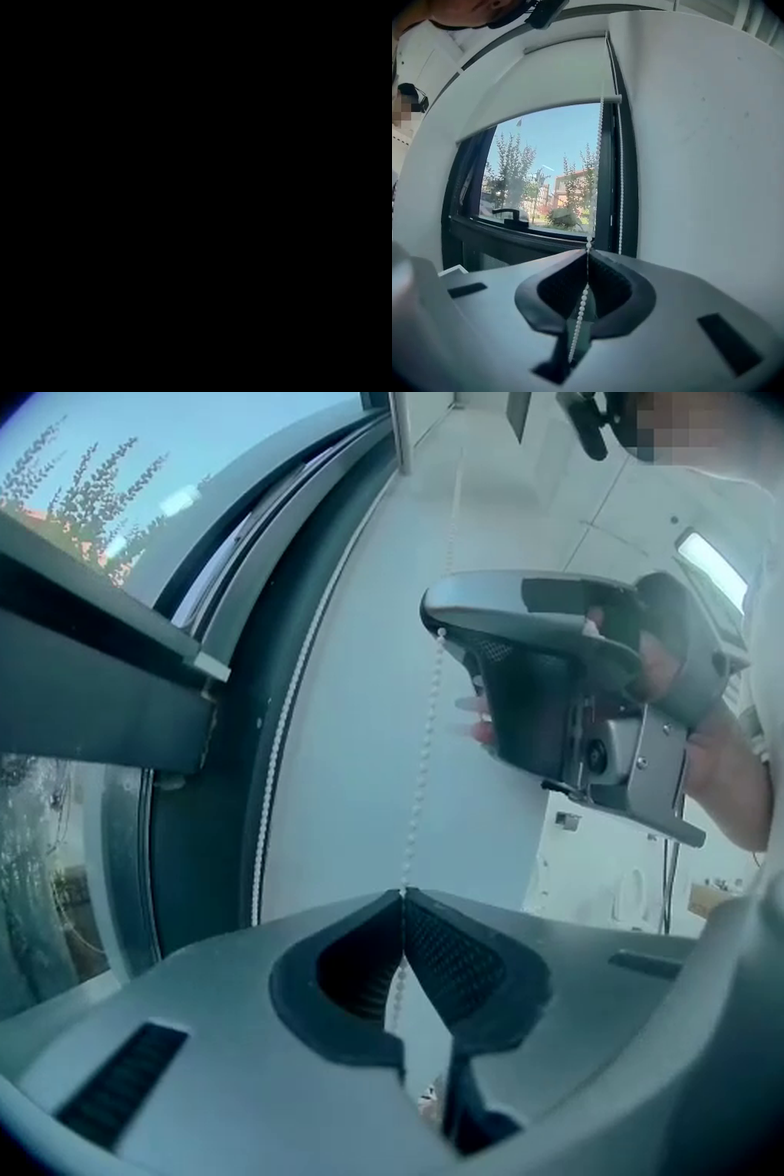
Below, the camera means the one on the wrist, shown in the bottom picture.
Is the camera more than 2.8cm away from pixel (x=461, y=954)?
Yes.
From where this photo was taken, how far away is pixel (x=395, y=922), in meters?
About 0.096m.
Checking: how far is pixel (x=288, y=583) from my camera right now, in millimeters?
Roughly 160mm from the viewpoint.
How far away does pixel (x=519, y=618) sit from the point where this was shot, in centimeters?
About 7.8cm.
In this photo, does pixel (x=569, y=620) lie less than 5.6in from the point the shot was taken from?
Yes.
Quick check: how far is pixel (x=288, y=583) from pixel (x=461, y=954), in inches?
The distance is about 11.3in.
